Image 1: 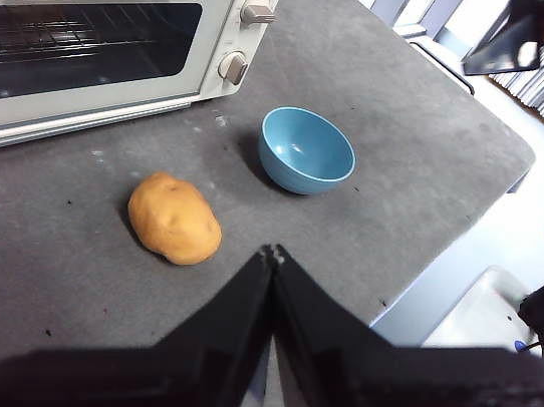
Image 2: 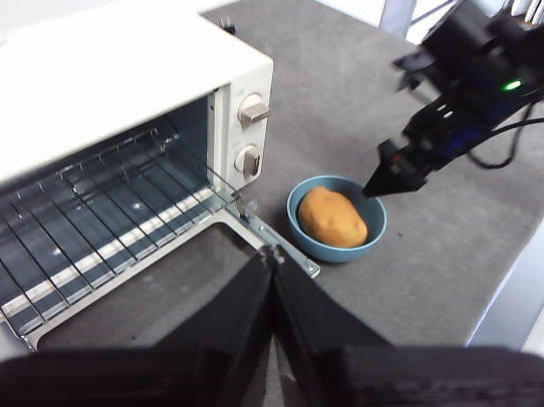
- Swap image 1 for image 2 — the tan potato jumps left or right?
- Right
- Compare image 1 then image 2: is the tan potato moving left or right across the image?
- Right
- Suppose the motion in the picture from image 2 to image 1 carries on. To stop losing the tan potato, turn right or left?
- Left
